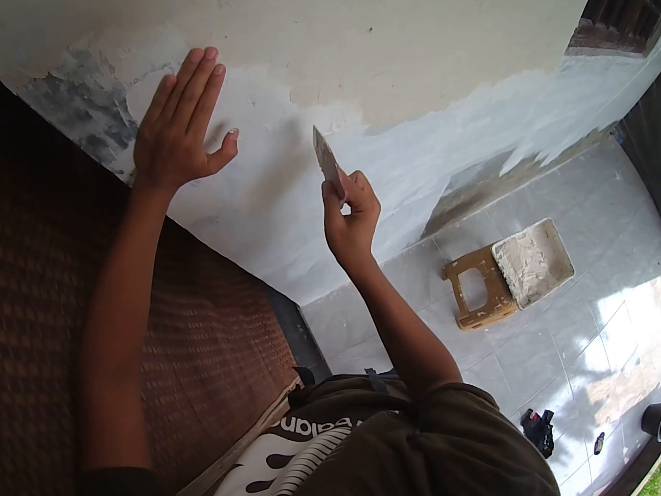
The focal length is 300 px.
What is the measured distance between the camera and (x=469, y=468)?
6.30 inches

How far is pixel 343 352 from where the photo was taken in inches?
54.48

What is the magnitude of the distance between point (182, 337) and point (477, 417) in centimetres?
60.3

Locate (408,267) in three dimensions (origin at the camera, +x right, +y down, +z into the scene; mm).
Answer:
(420, 100, 1561)

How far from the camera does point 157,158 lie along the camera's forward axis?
0.269m

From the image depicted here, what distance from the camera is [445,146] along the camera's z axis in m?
0.666

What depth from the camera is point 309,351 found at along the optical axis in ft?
5.044

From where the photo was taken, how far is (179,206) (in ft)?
1.390

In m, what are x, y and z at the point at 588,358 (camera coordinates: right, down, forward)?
(1.713, 0.685, 1.284)

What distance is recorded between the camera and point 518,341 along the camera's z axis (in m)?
1.353

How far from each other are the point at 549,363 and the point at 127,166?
199.3 centimetres

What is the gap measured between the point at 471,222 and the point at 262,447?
1.663m

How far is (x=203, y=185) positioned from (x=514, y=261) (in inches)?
44.08

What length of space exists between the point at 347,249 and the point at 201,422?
0.431 metres

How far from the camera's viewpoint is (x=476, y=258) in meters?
1.172

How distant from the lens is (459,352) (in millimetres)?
1364

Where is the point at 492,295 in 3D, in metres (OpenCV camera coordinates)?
(0.665, 0.184, 1.067)
